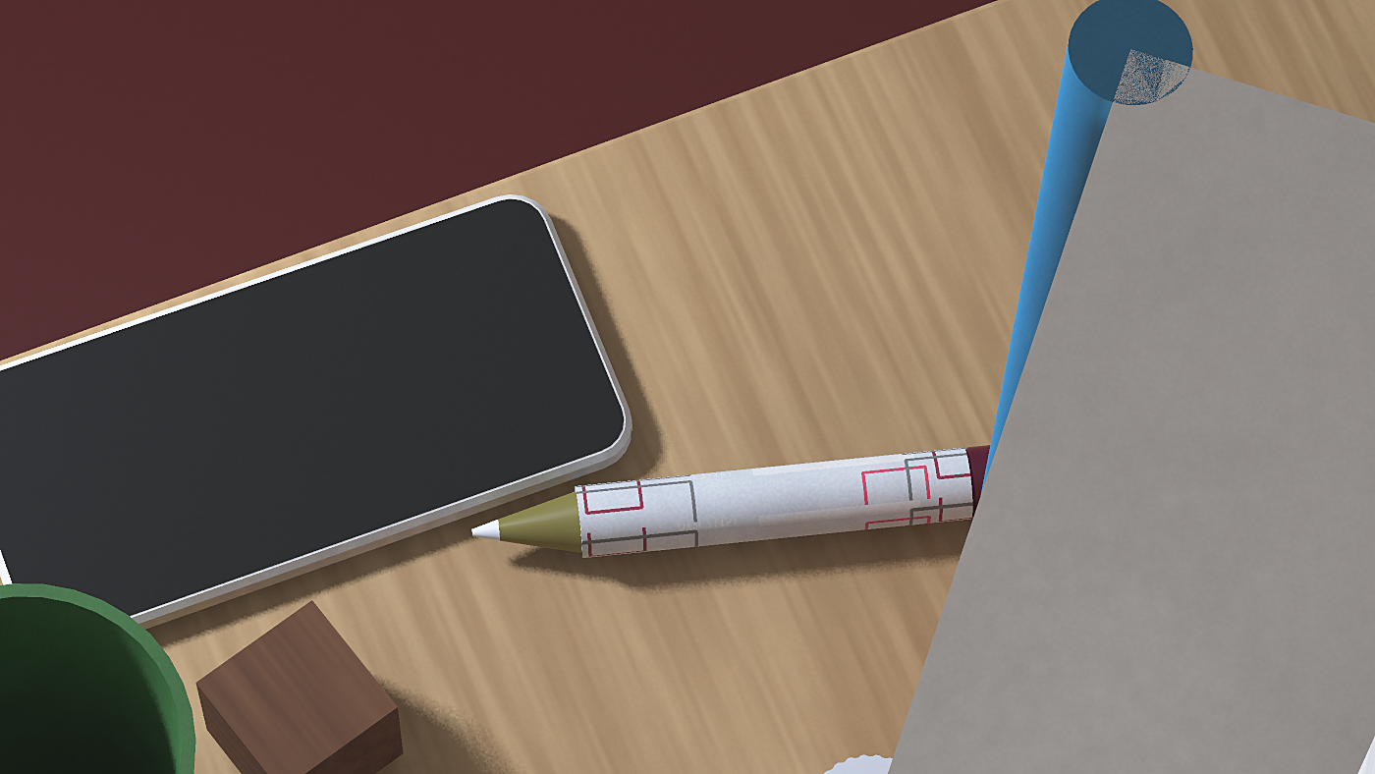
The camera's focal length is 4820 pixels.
So how far away from us is the phone near <305, 415> in this picture?
Answer: 116.1 cm.
How far from the camera would you say the marker near <752, 504> is?
Answer: 114.5 cm.
Distance to point <771, 65> exceeds distance to point <239, 615> by how much?
Answer: 99.4 cm.
How far is the marker near <752, 504> to the phone near <305, 415>?
Answer: 11.1 cm.
